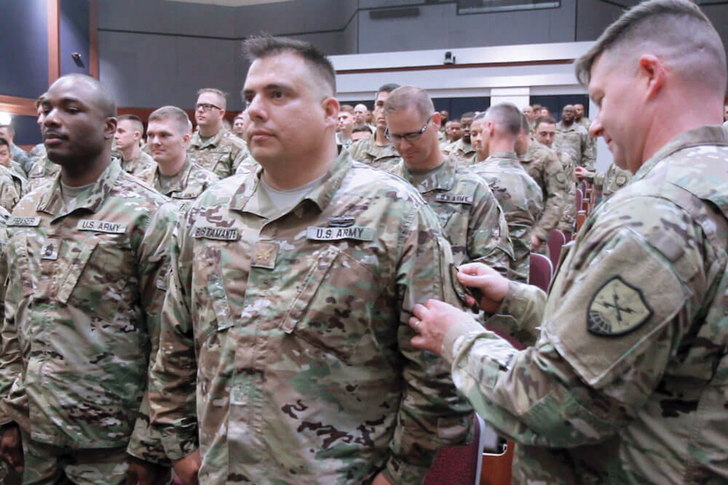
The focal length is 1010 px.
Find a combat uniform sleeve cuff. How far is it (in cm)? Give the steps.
Position in the image: (457, 333)
Opposite edges: (442, 355), (474, 320)
Apparent size = √((474 − 442)² + (355 − 320)²) = 47 px
True size ≈ 7.9 cm
Depth = focal length × true size / apparent size = 1010 × 7.9 / 47 = 169.8 cm
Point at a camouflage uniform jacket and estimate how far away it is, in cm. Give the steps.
Position in the image: (514, 204)
Opposite edges: (501, 152), (527, 280)
Apparent size = √((527 − 501)² + (280 − 152)²) = 131 px
True size ≈ 48.3 cm
Depth = focal length × true size / apparent size = 1010 × 48.3 / 131 = 372.4 cm
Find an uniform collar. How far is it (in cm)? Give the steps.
Position in the image: (315, 194)
Opposite edges: (229, 203), (350, 168)
Apparent size = √((350 − 229)² + (203 − 168)²) = 126 px
True size ≈ 24.4 cm
Depth = focal length × true size / apparent size = 1010 × 24.4 / 126 = 195.6 cm
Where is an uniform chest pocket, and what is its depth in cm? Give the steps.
Position in the image: (337, 308)
Opposite edges: (327, 249), (347, 362)
Apparent size = √((347 − 327)² + (362 − 249)²) = 115 px
True size ≈ 21.1 cm
Depth = focal length × true size / apparent size = 1010 × 21.1 / 115 = 185.3 cm
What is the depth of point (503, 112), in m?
3.88
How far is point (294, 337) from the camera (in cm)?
183.6
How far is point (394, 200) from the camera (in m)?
1.89
